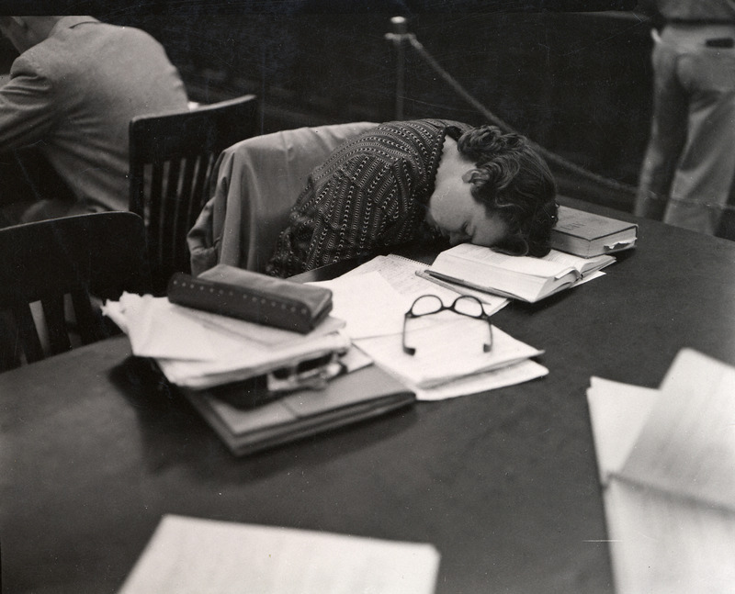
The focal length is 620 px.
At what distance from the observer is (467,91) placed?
2982 mm

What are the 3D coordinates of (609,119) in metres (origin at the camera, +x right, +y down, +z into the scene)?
(1.46, -1.07, 3.78)

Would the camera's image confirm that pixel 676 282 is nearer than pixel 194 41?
Yes

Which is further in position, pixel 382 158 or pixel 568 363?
pixel 382 158

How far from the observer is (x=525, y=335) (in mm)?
1124

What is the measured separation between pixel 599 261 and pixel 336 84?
293cm

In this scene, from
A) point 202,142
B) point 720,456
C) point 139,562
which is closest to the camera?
point 139,562

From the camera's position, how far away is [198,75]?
240 centimetres

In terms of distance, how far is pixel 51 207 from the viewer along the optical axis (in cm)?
212

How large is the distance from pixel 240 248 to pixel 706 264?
1.14 meters

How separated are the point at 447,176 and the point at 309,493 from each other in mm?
1101

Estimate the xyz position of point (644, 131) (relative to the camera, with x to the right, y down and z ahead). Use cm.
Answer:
(151, -90, 341)

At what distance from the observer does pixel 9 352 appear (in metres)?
1.05

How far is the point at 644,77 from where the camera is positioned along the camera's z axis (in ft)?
10.1

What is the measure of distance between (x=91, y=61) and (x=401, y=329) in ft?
4.54

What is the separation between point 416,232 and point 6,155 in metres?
1.33

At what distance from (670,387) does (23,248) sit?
1.07m

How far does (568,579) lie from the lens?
0.65 m

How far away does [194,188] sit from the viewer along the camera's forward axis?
184 cm

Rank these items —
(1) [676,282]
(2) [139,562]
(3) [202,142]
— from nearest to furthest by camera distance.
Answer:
(2) [139,562]
(1) [676,282]
(3) [202,142]

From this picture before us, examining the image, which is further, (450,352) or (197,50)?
(197,50)

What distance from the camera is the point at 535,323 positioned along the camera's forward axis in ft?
3.86

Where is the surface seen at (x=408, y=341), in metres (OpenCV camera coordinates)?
(0.07, 0.07, 1.04)
